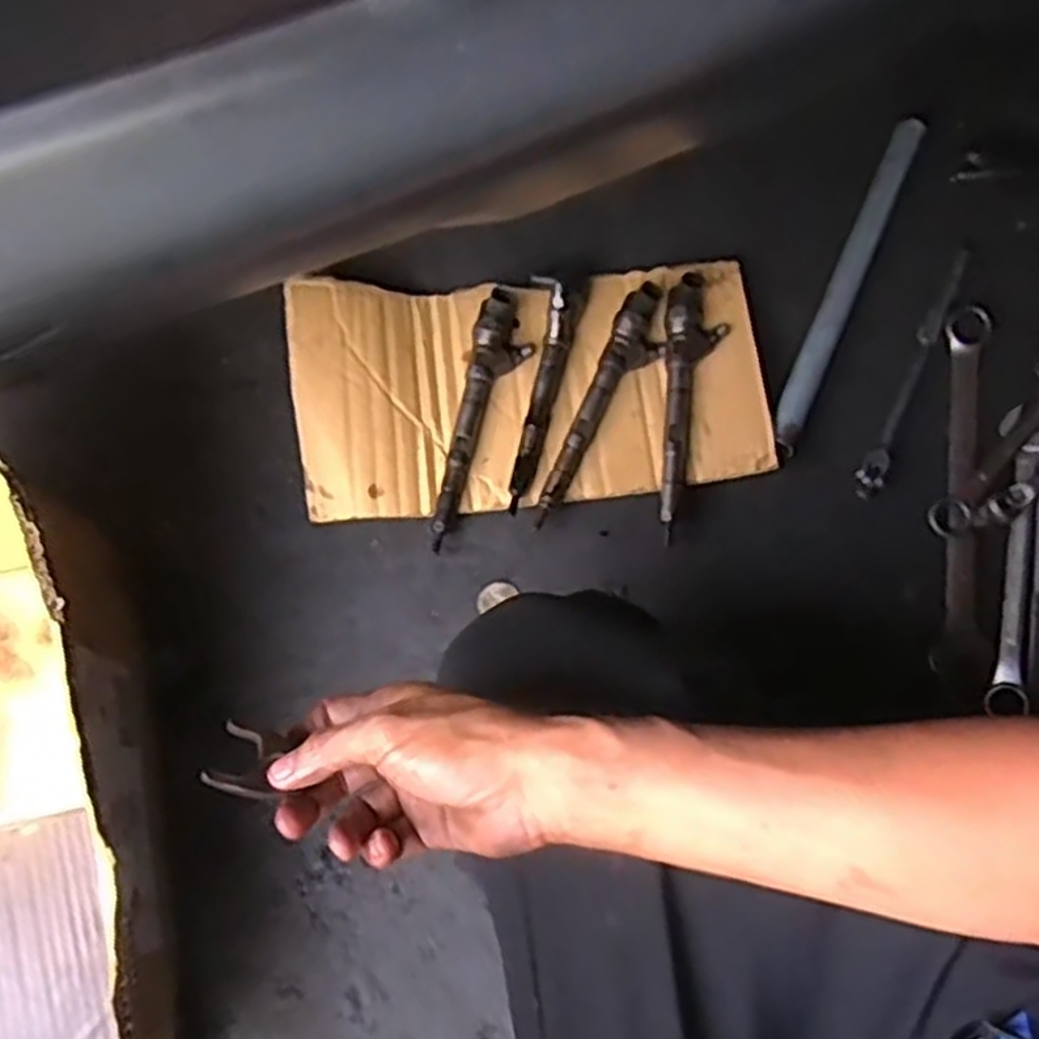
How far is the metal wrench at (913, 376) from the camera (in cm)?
79.7
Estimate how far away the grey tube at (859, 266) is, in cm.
80.0
